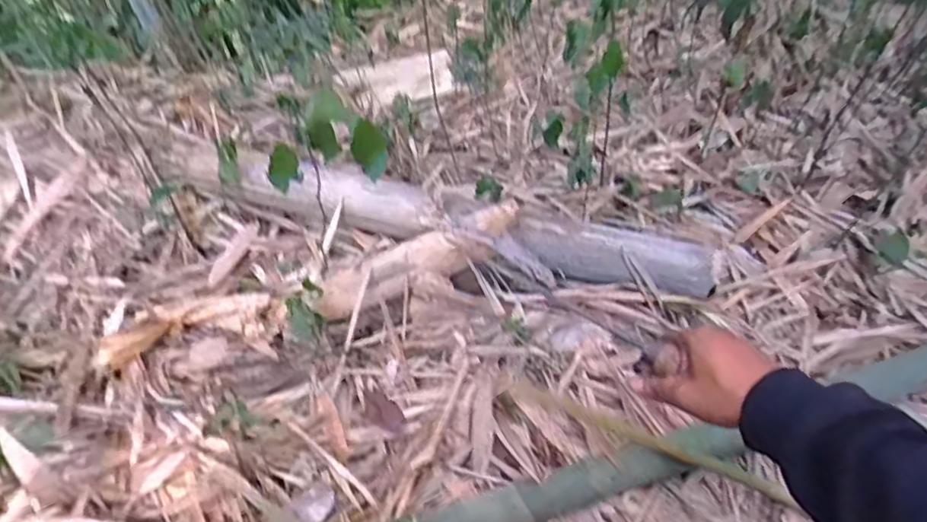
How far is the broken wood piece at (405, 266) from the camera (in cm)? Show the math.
Edges: (316, 304), (516, 219)
Physical span ≈ 36.2 cm
Span in pixels = √((516 - 316)² + (304 - 219)²) = 217 px
Focal length ≈ 590 px
Depth = focal length · physical span / span in pixels = 590 · 36.2 / 217 = 98.4 cm
